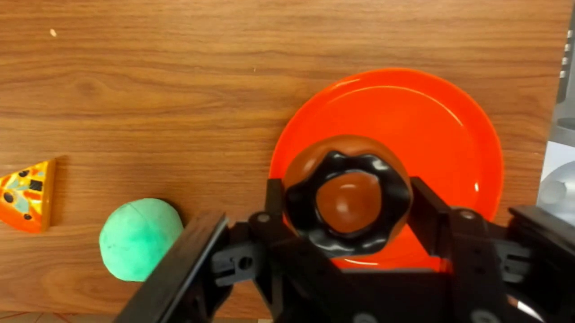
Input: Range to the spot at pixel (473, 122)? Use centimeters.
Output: Roughly 26 cm.
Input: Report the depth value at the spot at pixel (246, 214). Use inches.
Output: 12 in or so.
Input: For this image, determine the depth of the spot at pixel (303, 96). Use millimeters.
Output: Roughly 276 mm.
